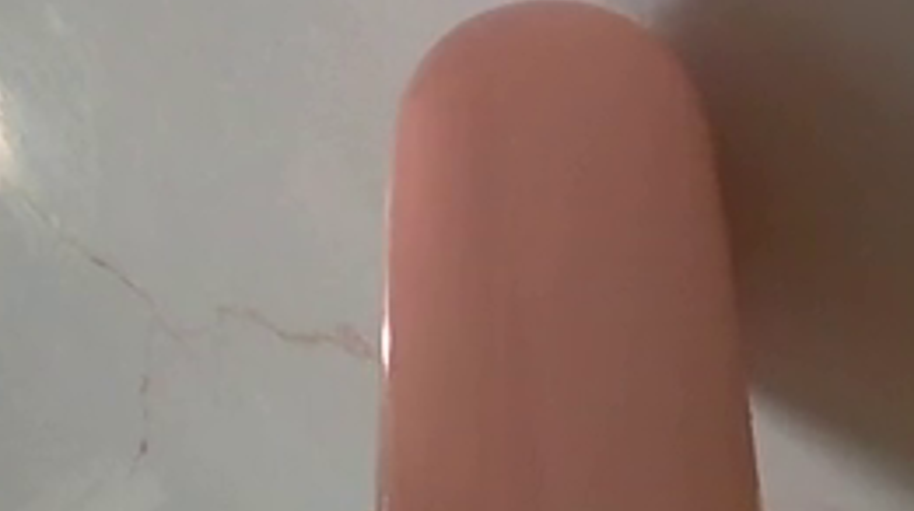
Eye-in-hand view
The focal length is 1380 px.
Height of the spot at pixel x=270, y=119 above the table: 0.0 inches
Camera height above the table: 2.9 inches
